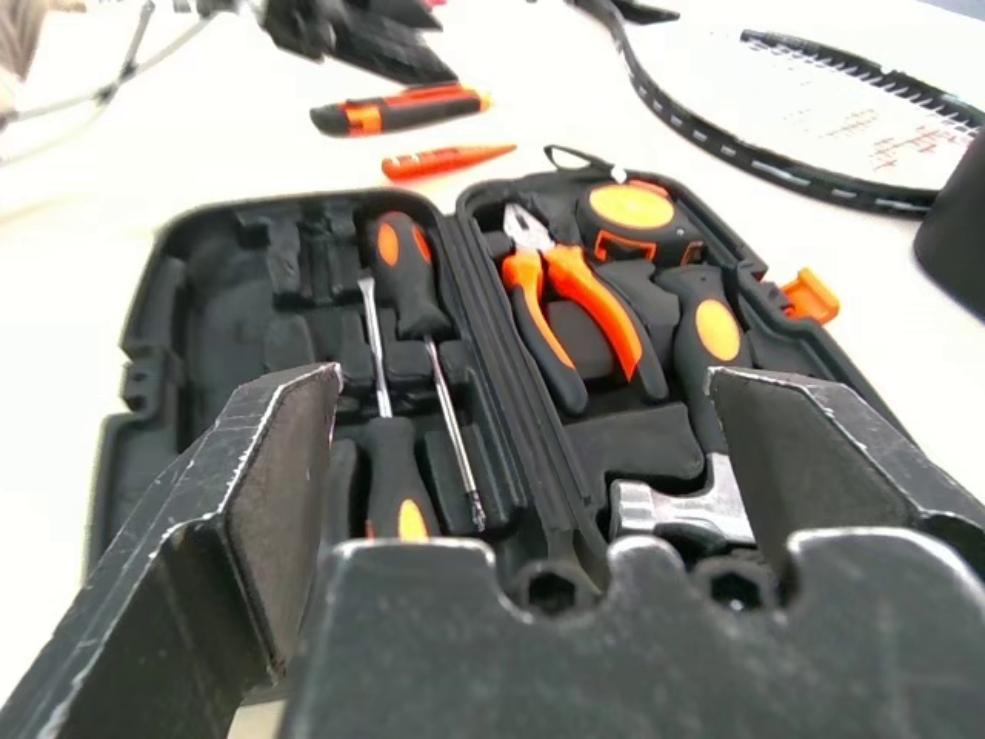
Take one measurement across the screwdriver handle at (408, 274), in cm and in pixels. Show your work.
Physical size ≈ 2.5 cm
Edge pixels: (381, 282), (431, 269)
Apparent size = sqrt((431 - 381)^2 + (282 - 269)^2) = 52 px
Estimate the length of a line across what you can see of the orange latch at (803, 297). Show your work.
Physical size ≈ 2.7 cm
Edge pixels: (789, 283), (827, 321)
Apparent size = sqrt((827 - 789)^2 + (321 - 283)^2) = 54 px
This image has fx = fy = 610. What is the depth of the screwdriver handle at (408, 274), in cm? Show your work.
Depth = focal length * physical size / apparent size = 610 * 2.5 / 52 = 29.3 cm
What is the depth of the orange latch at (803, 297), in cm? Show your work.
Depth = focal length * physical size / apparent size = 610 * 2.7 / 54 = 30.5 cm
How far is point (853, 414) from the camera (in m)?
0.070
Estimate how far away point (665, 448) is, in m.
0.232
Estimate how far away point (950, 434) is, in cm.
27.8
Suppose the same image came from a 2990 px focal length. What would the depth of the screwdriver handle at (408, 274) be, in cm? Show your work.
Depth = focal length * physical size / apparent size = 2990 * 2.5 / 52 = 143.8 cm
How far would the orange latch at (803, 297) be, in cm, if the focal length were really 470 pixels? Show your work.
Depth = focal length * physical size / apparent size = 470 * 2.7 / 54 = 23.5 cm
